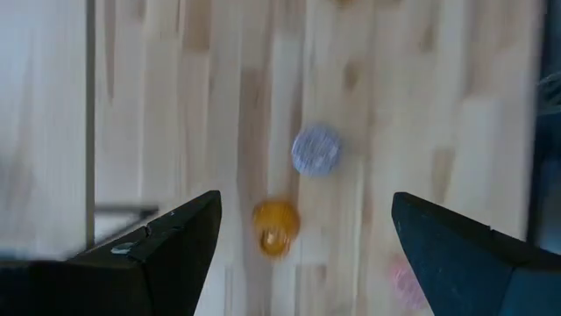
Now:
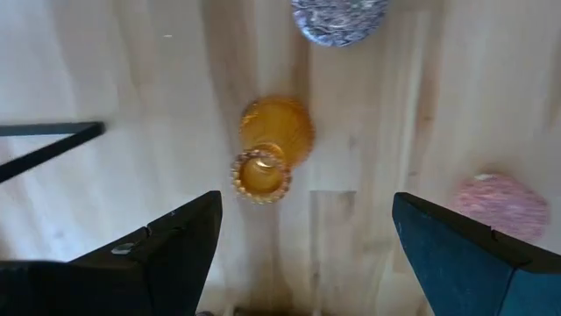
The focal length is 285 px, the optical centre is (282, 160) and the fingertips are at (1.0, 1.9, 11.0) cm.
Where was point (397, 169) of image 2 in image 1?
[352, 250]
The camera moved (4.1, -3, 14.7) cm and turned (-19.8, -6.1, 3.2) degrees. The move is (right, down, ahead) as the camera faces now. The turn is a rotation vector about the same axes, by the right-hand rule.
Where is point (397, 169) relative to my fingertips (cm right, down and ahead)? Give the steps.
Match in image 1: (352, 250)
Lens distortion: small
With the camera's turn undone = (352, 250) rotated by (19.8, 6.1, -3.2) degrees = (384, 145)
Parallax in y = 145 - 169 = -24 px
Pixels from centre = 145 - 160 = -15 px
Depth = (focal length * move down - pixels from centre * move ahead) / parallax = (285 * (-3) - (-15) * 14.7) / (-24) = (-855 - (-220.5)) / (-24) = -634.5 / (-24) = 26.4 cm
Right of the camera = (x - centre x) * depth / focal length = (397 - 282) * 26.4 / 285 = 10.7 cm
Down from the camera = (y - centre y) * depth / focal length = (169 - 160) * 26.4 / 285 = 0.8 cm
From the fingertips = (right, down, depth) - fingertips = (10.7, 0.8, 26.4) - (1.0, 1.9, 11.0) = (9.7, -1.1, 15.4) cm
Is that point where the fingertips would close? no
